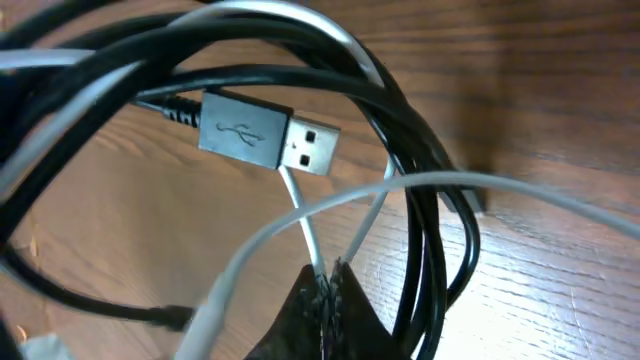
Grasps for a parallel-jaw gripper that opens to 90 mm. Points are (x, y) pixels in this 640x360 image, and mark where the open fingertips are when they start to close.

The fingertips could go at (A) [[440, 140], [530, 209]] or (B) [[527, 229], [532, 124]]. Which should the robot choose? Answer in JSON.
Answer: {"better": "A", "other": "misses"}

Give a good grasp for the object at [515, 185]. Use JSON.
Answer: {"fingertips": [[485, 212], [511, 153]]}

